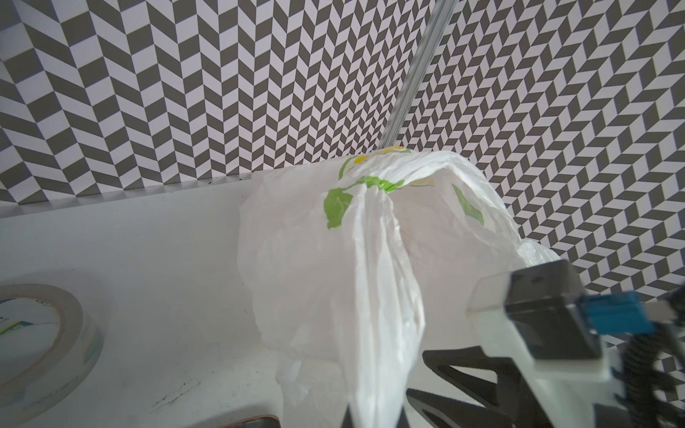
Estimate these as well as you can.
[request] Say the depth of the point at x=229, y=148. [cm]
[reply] 42.8 cm.
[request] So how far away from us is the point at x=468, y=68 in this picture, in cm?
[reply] 53.6 cm.
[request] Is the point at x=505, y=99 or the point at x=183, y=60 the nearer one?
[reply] The point at x=183, y=60.
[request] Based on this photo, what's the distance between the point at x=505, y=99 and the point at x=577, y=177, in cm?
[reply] 20.5 cm.
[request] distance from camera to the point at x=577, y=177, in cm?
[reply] 47.2 cm.
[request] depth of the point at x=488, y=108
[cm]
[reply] 53.3 cm.
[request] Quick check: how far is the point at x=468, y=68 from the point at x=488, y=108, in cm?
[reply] 9.7 cm.
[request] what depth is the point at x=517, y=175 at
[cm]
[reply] 53.8 cm.
